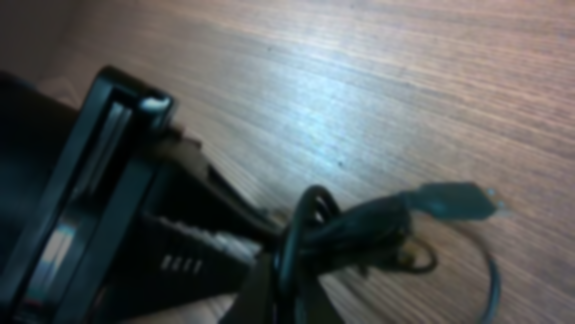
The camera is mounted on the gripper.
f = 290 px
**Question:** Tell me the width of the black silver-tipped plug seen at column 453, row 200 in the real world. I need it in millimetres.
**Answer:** 23 millimetres

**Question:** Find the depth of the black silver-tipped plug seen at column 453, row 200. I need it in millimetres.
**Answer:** 178 millimetres

